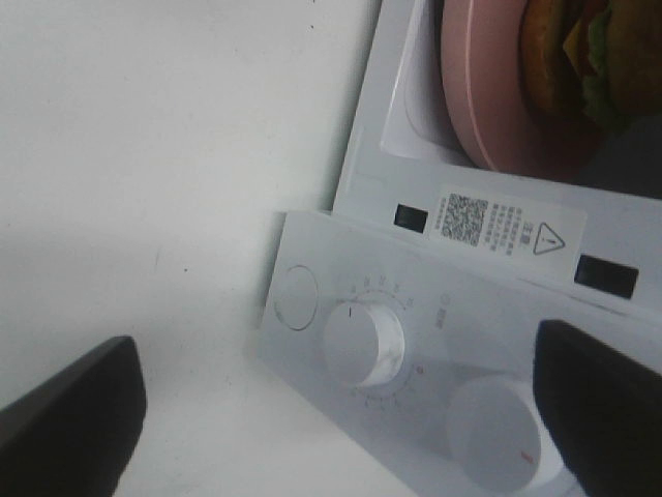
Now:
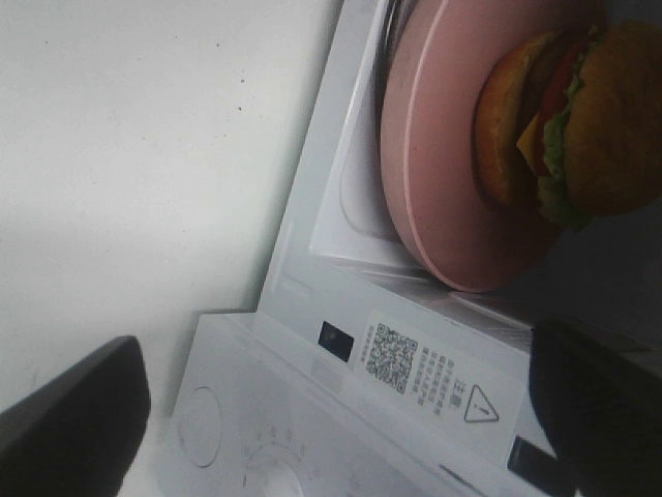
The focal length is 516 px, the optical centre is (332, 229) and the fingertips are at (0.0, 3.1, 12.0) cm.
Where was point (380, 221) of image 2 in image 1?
[438, 130]
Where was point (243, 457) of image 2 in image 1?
[341, 305]
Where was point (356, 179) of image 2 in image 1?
[418, 86]
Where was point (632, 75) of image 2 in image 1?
out of view
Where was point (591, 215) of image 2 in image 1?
[630, 117]
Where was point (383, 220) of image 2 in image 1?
[440, 129]
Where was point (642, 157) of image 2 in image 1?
out of view
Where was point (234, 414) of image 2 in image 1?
[328, 279]
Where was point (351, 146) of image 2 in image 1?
[413, 56]
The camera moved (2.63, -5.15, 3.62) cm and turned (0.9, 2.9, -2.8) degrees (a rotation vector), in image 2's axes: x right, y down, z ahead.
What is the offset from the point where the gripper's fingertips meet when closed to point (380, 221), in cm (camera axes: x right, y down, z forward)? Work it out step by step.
Same point in image 1: (438, 130)
Lens distortion: small
With the camera's turn undone = (438, 130) rotated by (-0.9, -2.9, 2.8) degrees = (415, 144)
Shift in y = 144 - 221 = -77 px
Pixels from centre = 144 - 229 = -85 px
Depth = (focal length * move down - pixels from centre * move ahead) / shift = (516 * (-5.15) - (-85) * 3.62) / (-77) = (-2657.4 - (-307.7)) / (-77) = -2349.7 / (-77) = 30.5 cm
Right of the camera = (x - centre x) * depth / focal length = (380 - 332) * 30.5 / 516 = 2.8 cm
Down from the camera = (y - centre y) * depth / focal length = (221 - 229) * 30.5 / 516 = -0.5 cm
From the fingertips = (right, down, depth) - fingertips = (2.8, -0.5, 30.5) - (0.0, 3.1, 12.0) = (2.8, -3.6, 18.5) cm
Between the fingers? no
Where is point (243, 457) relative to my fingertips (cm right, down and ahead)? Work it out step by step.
Same point in image 1: (341, 305)
Lens distortion: small
With the camera's turn undone = (341, 305) rotated by (-0.9, -2.9, 2.8) degrees = (311, 313)
Shift in y = 313 - 457 = -144 px
Pixels from centre = 313 - 229 = 84 px
Depth = (focal length * move down - pixels from centre * move ahead) / shift = (516 * (-5.15) - 84 * 3.62) / (-144) = (-2657.4 - 304.08) / (-144) = -2961.48 / (-144) = 20.6 cm
Right of the camera = (x - centre x) * depth / focal length = (243 - 332) * 20.6 / 516 = -3.6 cm
Down from the camera = (y - centre y) * depth / focal length = (457 - 229) * 20.6 / 516 = 9.1 cm
From the fingertips = (right, down, depth) - fingertips = (-3.6, 9.1, 20.6) - (0.0, 3.1, 12.0) = (-3.6, 6.0, 8.6) cm
Between the fingers? no
